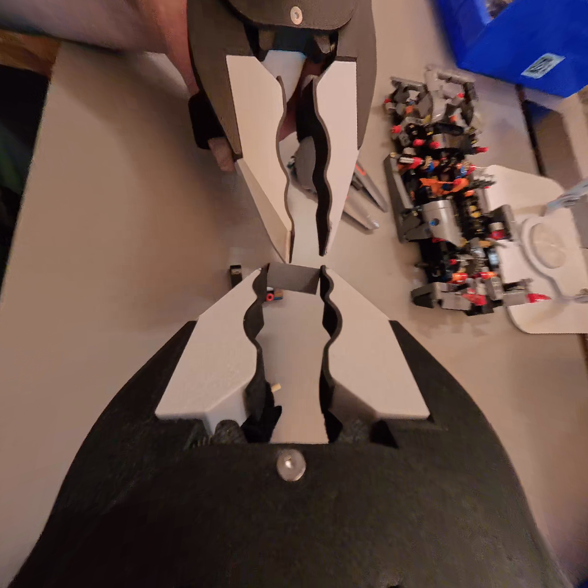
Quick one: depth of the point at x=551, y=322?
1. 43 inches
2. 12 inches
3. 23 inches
2
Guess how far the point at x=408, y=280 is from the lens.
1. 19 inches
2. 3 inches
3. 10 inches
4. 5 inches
3
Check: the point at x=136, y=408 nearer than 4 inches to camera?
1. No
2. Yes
2
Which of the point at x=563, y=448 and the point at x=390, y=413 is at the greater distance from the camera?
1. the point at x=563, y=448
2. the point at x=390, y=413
1
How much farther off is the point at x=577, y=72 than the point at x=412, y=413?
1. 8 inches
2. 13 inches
2
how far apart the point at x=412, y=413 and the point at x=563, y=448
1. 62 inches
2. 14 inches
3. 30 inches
2
